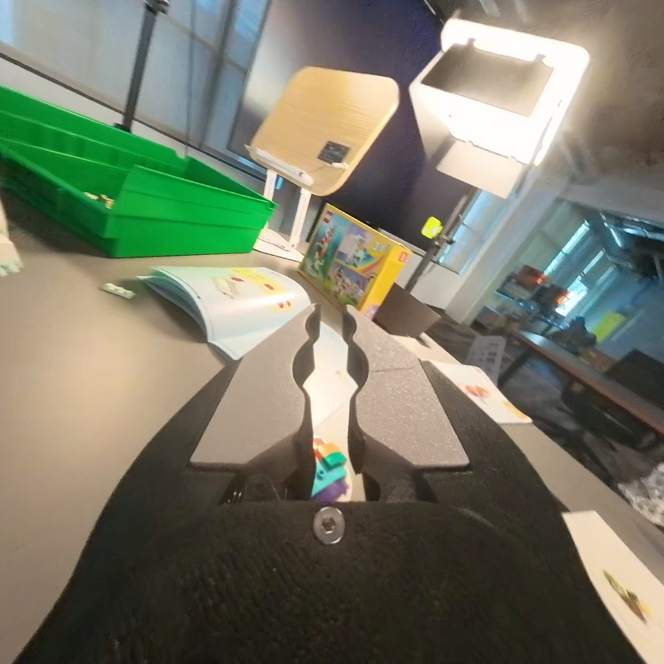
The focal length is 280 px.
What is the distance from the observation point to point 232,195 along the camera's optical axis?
15.48 inches

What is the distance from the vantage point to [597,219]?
490.9cm

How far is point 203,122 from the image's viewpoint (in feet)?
7.675

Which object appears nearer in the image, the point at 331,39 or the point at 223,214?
the point at 223,214

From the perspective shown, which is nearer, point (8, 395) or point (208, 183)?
point (8, 395)

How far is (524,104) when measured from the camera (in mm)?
377

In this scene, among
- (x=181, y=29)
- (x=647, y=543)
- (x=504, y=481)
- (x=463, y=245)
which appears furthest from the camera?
(x=463, y=245)

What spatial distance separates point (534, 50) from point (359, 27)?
134.1 cm

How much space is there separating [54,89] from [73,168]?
254.1 cm

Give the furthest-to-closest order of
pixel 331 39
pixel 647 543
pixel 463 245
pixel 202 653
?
pixel 463 245, pixel 331 39, pixel 647 543, pixel 202 653

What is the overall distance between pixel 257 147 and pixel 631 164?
5453mm

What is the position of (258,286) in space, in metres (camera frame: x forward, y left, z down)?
(0.334, 0.089, -0.055)

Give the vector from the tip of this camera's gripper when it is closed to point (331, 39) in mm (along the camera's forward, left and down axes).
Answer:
(1093, 4, -1296)

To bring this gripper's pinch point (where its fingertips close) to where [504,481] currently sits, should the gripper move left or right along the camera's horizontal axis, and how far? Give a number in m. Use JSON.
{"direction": "right", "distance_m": 0.038}

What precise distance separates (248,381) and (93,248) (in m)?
0.336

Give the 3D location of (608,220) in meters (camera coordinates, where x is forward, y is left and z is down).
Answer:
(4.749, -4.708, -1.896)

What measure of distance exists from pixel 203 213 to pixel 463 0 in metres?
1.810

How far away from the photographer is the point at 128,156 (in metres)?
0.437

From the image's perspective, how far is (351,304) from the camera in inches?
18.26

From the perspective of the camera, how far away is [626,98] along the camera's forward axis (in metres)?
2.897

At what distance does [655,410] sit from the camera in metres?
1.713

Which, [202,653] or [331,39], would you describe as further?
[331,39]

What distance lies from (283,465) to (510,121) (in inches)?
21.89

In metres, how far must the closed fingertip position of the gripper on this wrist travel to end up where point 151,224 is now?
0.282

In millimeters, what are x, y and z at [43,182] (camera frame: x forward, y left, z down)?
(287, 297, -155)

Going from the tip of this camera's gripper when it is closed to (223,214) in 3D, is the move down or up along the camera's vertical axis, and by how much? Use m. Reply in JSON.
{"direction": "up", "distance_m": 0.157}

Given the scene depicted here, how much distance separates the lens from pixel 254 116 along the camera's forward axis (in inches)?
50.81
